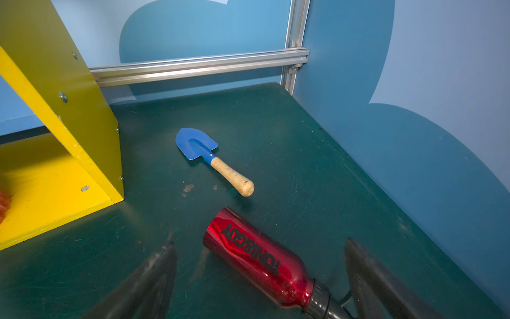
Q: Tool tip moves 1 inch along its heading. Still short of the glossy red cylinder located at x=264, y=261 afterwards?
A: Yes.
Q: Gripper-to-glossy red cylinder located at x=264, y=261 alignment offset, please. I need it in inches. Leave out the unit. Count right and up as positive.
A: (0, -3)
